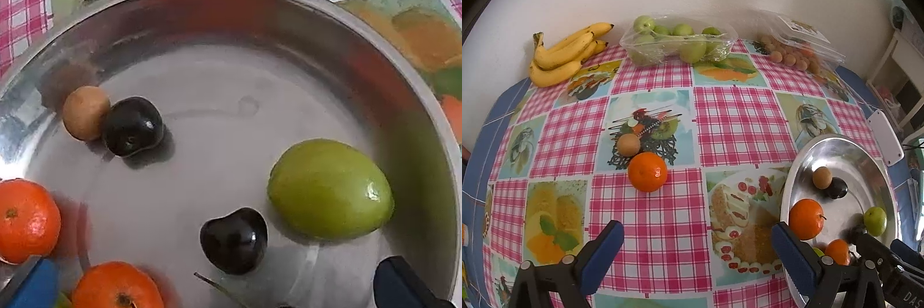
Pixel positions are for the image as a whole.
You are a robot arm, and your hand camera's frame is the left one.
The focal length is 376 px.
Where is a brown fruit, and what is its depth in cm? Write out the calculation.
Position in the image: (85, 112)
Opposite edges: (75, 138), (93, 85)
Apparent span = √((93 - 75)² + (138 - 85)²) = 56 px
True span ≈ 2.7 cm
Depth = focal length × true span / apparent span = 376 × 2.7 / 56 = 18.1 cm
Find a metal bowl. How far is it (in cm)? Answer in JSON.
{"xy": [429, 99], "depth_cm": 13.8}
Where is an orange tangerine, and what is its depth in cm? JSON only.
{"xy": [118, 307], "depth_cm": 13.0}
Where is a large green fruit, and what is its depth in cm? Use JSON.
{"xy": [330, 189], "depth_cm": 13.2}
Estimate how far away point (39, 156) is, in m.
0.183
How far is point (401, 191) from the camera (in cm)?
15.1
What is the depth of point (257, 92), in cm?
18.3
